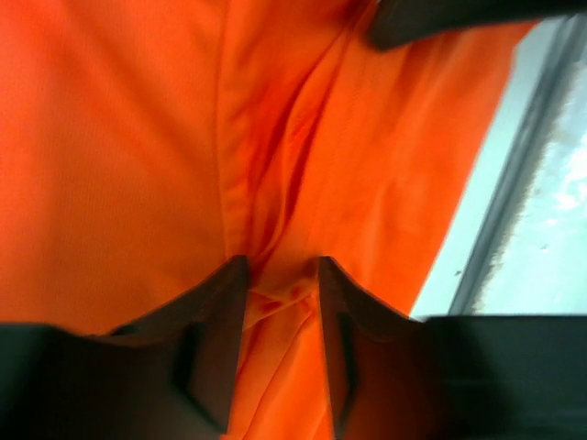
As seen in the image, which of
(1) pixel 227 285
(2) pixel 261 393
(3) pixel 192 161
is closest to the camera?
(1) pixel 227 285

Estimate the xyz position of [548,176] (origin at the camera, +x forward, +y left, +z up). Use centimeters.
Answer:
(23.9, -17.5, 3.4)

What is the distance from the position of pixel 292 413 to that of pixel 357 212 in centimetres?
11.9

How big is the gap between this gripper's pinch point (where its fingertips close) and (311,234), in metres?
0.020

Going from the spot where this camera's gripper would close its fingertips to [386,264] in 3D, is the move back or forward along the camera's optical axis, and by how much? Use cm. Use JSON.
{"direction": "forward", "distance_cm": 4.3}

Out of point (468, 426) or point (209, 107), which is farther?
point (209, 107)

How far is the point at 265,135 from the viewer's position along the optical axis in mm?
139

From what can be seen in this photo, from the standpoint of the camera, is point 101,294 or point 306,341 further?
point 306,341

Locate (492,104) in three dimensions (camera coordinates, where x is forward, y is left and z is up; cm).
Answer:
(18.6, -10.6, 6.5)

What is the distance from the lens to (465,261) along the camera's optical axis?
9.69 inches

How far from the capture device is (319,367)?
194mm

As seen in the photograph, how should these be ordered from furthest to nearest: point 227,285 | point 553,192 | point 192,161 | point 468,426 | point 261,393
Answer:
point 553,192
point 261,393
point 192,161
point 227,285
point 468,426

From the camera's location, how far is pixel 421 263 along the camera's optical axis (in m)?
0.203

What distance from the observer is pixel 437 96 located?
0.554 feet

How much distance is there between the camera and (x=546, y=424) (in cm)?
2.8

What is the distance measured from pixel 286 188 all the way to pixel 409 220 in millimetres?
78

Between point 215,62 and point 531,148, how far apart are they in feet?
0.705

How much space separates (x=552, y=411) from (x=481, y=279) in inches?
10.20

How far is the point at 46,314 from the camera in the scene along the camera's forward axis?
136 millimetres

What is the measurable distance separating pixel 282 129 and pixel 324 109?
0.020m

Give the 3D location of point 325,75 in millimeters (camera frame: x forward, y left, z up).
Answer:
(142, -13, 60)

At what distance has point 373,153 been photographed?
0.528 feet

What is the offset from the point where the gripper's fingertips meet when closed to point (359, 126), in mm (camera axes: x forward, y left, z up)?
(3, -34, 59)

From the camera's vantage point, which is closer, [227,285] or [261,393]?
[227,285]

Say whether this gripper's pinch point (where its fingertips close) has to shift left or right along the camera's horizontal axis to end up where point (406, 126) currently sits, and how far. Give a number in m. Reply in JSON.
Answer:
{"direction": "right", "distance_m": 0.059}

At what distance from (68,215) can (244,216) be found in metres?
0.063

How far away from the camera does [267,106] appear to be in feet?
0.447
